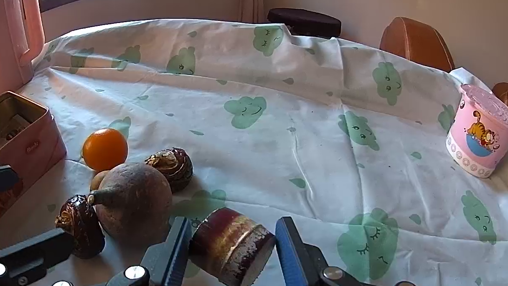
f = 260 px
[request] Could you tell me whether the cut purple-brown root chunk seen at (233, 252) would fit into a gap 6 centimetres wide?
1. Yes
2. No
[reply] 1.
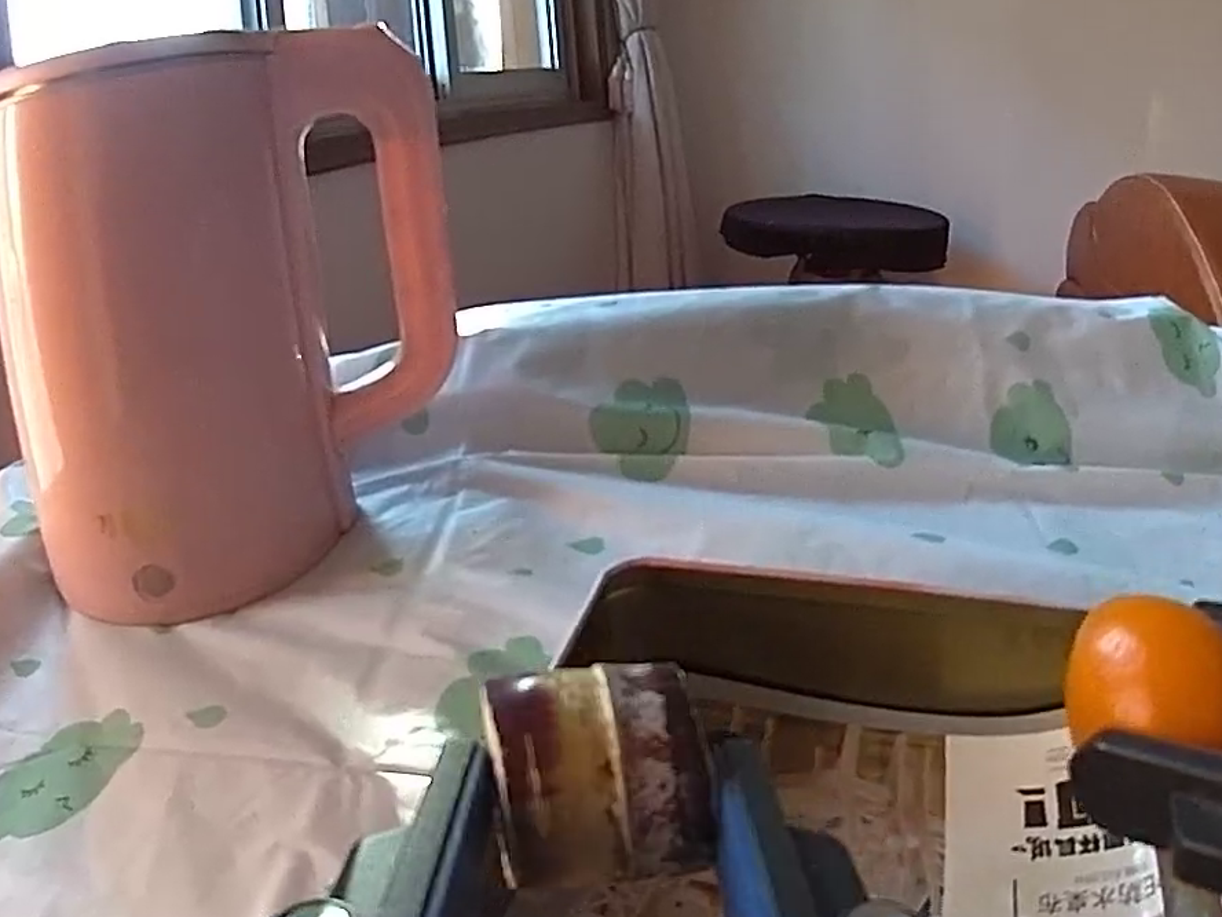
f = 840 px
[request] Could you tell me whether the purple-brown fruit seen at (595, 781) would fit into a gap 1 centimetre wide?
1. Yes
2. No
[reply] 2.
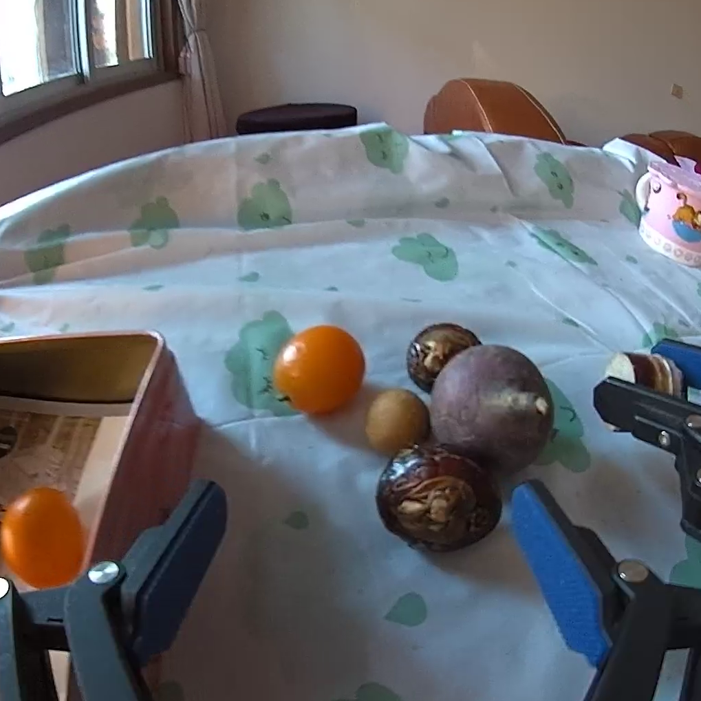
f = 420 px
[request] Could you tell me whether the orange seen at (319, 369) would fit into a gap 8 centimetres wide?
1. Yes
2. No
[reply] 1.
